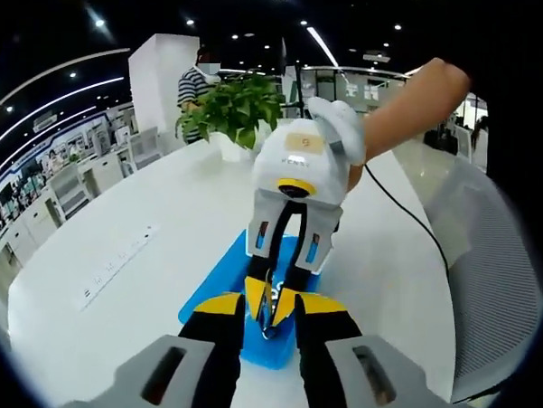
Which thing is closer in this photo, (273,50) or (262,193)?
(262,193)

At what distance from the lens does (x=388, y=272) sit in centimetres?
23.8

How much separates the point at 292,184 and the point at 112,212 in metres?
0.644

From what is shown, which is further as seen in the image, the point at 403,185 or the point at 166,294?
the point at 403,185

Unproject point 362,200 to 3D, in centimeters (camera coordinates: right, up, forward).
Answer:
(21.5, 0.9, 41.4)

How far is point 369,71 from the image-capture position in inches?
164.48

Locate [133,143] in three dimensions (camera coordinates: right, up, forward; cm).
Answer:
(-170.8, 76.3, 183.0)

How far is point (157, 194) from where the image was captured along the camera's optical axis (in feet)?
1.754

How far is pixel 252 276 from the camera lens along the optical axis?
171 millimetres

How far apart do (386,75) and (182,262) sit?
664.2cm

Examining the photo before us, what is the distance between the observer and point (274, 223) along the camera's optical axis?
0.583ft

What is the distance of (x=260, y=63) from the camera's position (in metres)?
4.365

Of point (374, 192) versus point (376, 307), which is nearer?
point (376, 307)

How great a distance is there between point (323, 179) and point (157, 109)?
3247mm

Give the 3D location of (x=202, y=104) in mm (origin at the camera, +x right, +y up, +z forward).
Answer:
(-246, 360, 592)

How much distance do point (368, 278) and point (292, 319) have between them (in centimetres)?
12.6

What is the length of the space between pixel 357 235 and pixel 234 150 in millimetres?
530

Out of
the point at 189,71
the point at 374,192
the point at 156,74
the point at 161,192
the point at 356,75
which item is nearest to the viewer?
the point at 374,192

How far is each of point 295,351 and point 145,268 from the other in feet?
0.945

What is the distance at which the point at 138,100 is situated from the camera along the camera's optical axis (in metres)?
2.379

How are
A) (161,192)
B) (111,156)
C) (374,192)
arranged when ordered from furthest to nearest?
(111,156) > (161,192) > (374,192)

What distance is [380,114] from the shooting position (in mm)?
195

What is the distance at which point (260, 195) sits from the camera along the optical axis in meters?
0.182
